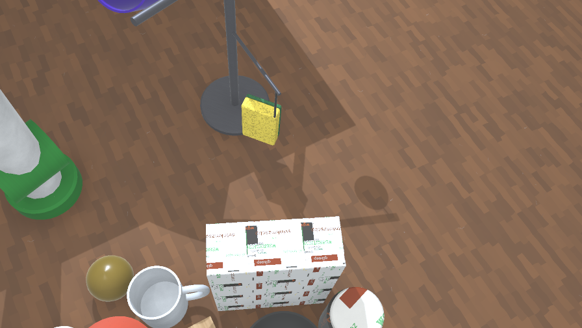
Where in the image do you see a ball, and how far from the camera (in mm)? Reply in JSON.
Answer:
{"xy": [109, 278], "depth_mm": 709}

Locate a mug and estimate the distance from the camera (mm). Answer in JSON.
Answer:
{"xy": [161, 297], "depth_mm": 761}

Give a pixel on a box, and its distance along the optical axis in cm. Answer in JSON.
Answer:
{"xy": [273, 261], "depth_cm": 58.2}

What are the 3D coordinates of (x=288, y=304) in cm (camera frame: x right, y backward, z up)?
(-0.3, -76.0, -21.3)

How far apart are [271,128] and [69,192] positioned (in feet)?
1.10

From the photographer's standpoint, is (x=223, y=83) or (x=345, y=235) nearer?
(x=345, y=235)

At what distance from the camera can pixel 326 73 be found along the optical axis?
978 millimetres

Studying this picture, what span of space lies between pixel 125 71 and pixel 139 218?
0.990ft

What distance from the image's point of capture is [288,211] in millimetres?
843

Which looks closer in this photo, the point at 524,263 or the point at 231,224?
the point at 231,224

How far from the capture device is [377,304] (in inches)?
25.89

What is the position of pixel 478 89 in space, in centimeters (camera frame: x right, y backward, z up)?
(37.0, -98.6, 14.7)

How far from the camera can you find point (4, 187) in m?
0.69

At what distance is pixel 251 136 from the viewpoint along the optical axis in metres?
0.84

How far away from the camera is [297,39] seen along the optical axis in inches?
39.82

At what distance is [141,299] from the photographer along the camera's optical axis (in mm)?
755

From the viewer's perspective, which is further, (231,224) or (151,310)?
(151,310)

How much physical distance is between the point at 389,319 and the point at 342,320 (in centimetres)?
15.9

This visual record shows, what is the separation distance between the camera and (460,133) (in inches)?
36.88

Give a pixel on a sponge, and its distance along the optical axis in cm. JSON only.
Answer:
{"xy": [260, 119], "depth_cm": 77.8}

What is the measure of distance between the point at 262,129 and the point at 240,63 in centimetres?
22.8
